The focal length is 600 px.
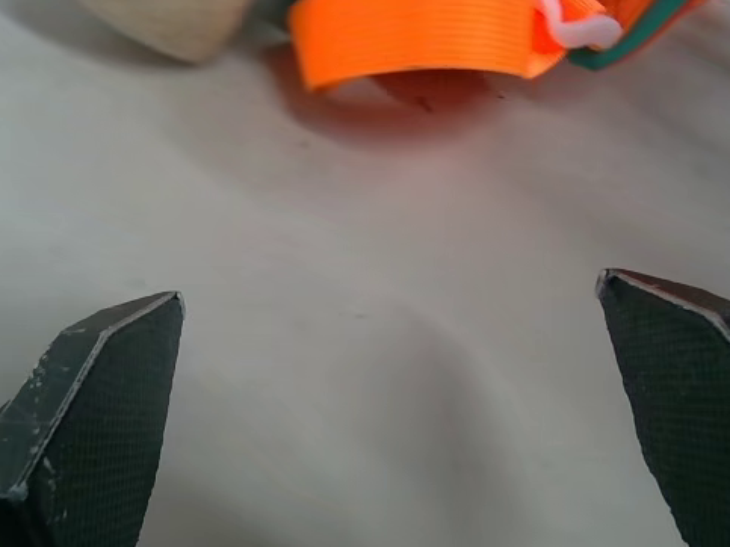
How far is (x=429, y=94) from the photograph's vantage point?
7.94 inches

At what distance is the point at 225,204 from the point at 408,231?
0.048 m

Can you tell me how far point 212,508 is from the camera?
9.7 cm

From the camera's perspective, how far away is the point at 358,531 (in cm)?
10.5

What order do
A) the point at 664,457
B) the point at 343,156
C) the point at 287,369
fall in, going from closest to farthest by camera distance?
the point at 664,457, the point at 287,369, the point at 343,156

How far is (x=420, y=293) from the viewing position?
0.477 feet

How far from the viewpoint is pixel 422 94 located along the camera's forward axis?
20.1 cm

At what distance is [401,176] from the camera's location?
172mm

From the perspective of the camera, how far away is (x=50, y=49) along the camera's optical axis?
157 mm

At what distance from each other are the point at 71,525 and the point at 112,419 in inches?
0.53

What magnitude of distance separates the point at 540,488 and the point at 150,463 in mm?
75

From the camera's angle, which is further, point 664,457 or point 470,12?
point 470,12

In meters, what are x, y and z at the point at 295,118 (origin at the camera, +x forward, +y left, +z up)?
(0.173, 0.020, 0.045)

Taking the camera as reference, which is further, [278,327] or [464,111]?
[464,111]

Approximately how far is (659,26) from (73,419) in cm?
21.2

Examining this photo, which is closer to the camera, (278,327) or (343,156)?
(278,327)

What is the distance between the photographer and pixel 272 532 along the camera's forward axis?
9.9 centimetres

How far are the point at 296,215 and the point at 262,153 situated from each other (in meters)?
0.023

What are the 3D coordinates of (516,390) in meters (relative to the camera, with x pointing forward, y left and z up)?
(0.132, -0.033, -0.026)

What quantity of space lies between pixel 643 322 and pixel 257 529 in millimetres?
69

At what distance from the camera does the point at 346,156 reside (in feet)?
0.558

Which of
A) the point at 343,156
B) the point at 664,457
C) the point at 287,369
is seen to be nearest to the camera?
the point at 664,457

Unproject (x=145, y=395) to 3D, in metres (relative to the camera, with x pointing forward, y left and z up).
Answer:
(0.081, 0.030, -0.017)
